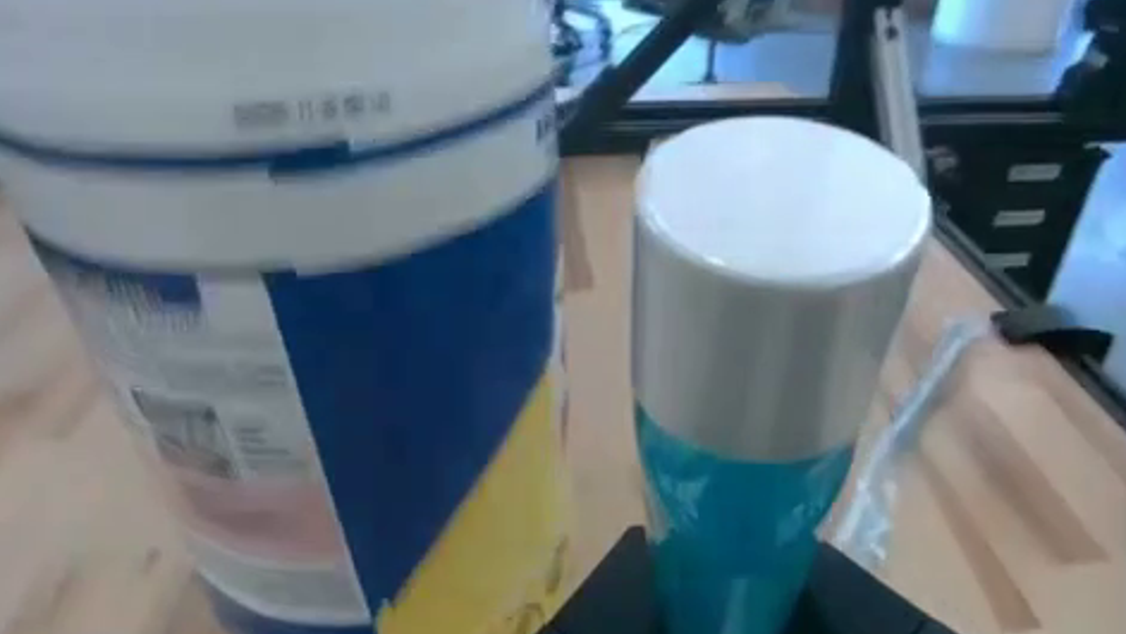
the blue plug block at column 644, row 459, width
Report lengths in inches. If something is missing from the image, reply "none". none
Where in the image do you see a white cap, and how far from the camera (in inches)? If something is missing from the image, reply "none". column 766, row 422, 2.3 inches
